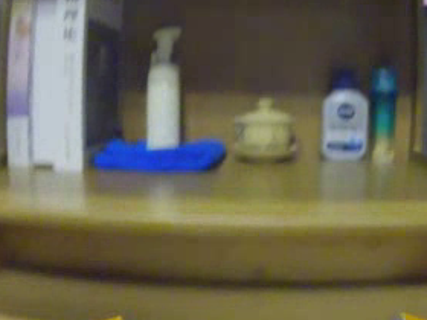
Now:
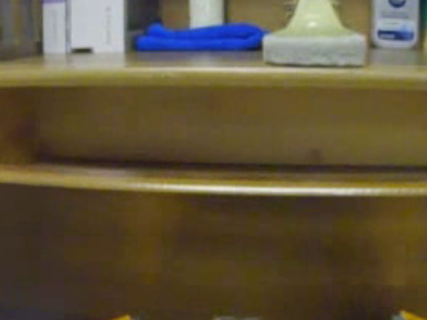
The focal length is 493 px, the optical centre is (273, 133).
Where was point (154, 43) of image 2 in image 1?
[112, 162]
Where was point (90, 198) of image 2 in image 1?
out of view
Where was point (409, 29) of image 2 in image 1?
[358, 140]
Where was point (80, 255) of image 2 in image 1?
out of view
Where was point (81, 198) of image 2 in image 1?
out of view
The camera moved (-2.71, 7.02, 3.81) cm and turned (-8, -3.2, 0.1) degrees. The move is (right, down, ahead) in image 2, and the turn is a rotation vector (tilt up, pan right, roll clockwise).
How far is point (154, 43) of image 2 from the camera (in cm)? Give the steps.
In image 1: (112, 162)
Lens distortion: too large to triangulate
Depth by eye ≈ 50.8 cm
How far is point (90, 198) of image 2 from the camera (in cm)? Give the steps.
In image 1: out of view, so can't triangulate
Depth by eye ≈ 13.6 cm
